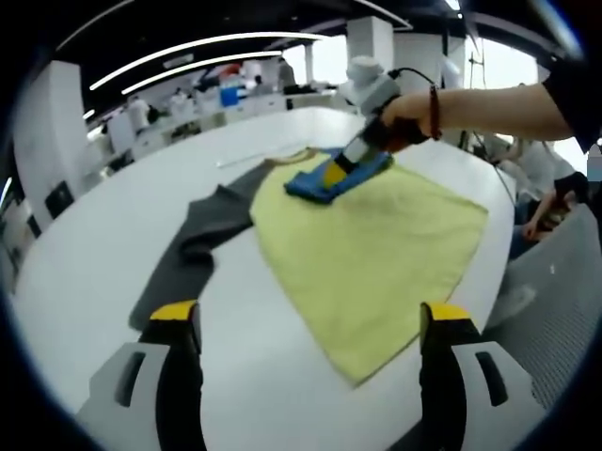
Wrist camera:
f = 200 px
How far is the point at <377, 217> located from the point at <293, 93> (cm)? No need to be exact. It's about 285 cm.
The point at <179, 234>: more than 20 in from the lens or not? No.
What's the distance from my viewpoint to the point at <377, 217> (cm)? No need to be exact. Roughly 27 cm.
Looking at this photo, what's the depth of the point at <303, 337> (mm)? Roughly 155 mm.
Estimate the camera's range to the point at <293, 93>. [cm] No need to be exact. That's 244 cm.
